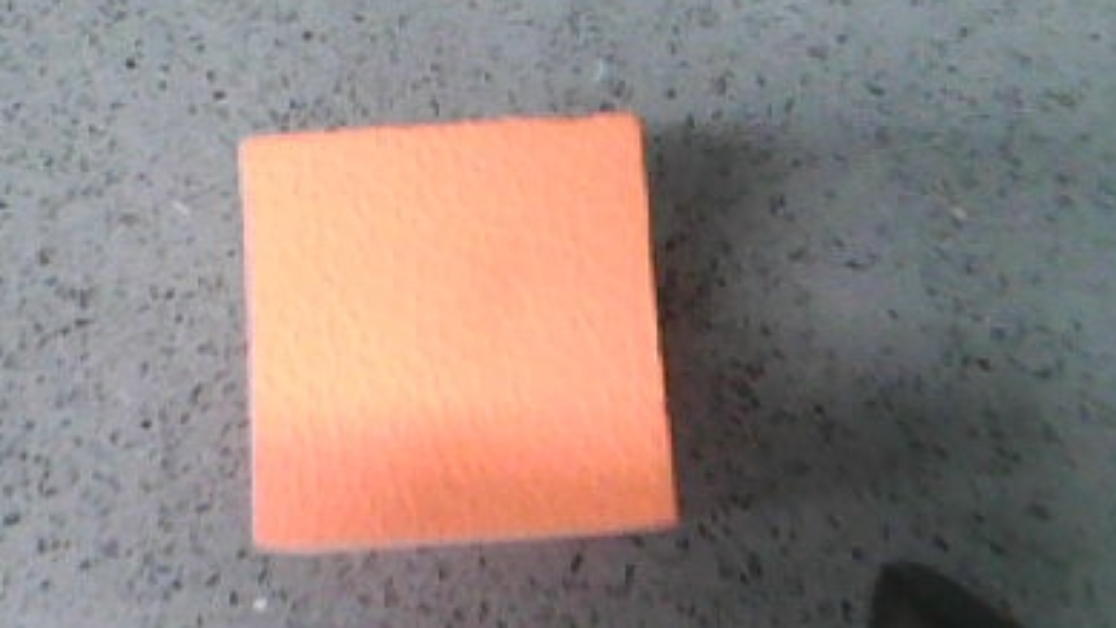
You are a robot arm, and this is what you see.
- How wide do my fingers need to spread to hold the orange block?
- 5.8 centimeters
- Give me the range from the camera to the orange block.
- 20.1 centimeters
